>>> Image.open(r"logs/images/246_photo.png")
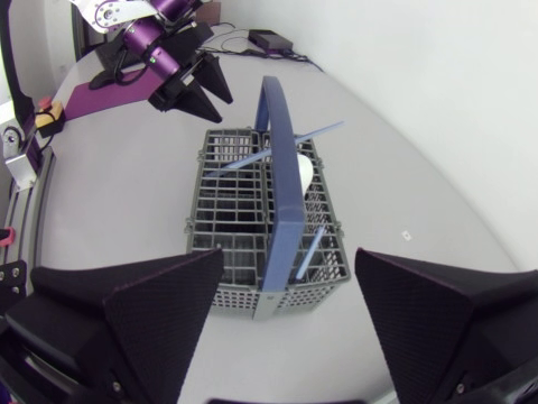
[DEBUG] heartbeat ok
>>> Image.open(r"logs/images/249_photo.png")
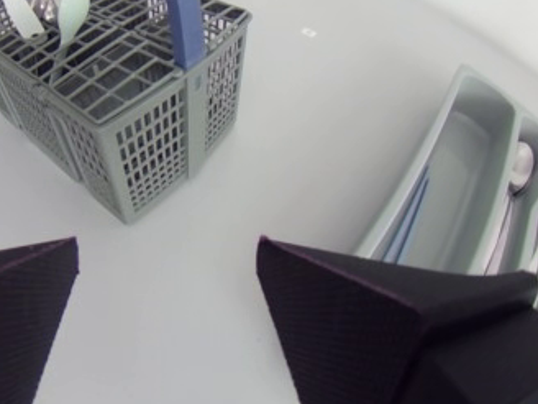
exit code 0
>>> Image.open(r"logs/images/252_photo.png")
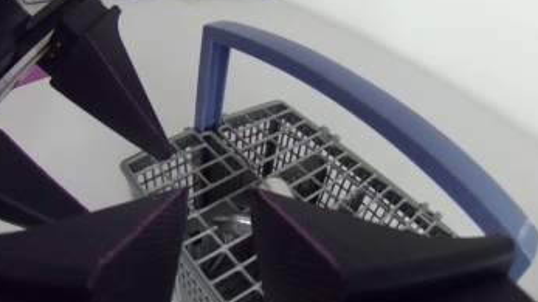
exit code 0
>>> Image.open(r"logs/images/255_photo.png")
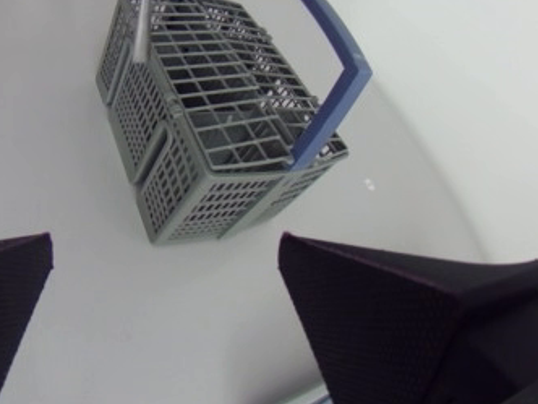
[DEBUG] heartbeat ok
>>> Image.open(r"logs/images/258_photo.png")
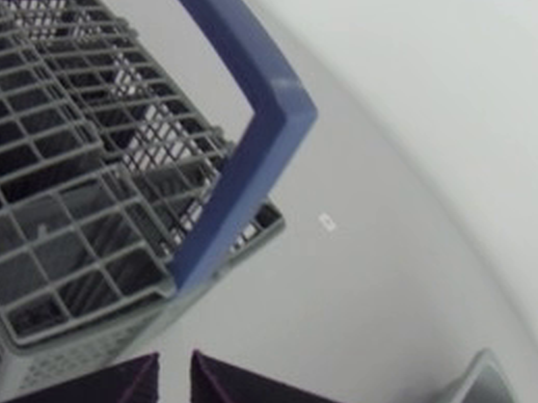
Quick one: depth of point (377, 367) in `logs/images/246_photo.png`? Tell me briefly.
About 26.1 centimetres from the camera.
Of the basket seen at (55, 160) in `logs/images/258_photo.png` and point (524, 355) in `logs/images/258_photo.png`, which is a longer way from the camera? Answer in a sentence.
Point (524, 355) in `logs/images/258_photo.png` is more distant.
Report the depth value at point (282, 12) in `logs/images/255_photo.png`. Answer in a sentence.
That's 74.3 centimetres.
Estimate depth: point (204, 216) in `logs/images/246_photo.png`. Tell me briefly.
Looks like 24.9 centimetres.
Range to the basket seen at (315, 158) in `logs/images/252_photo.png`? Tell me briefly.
About 25.2 centimetres.
